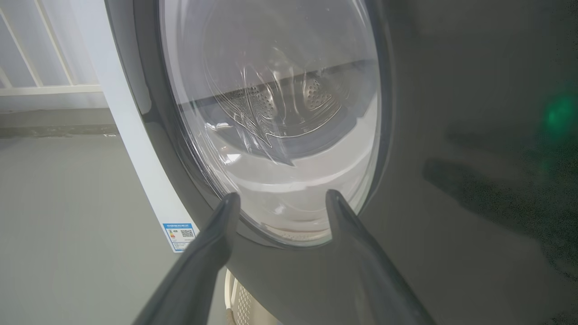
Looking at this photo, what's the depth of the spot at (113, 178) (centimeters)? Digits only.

87.4

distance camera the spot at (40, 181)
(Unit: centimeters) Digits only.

85.2

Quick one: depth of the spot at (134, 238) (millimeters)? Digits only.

637

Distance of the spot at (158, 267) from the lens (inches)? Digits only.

22.3

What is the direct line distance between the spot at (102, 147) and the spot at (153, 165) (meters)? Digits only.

0.965

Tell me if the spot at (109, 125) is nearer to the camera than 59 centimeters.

No.

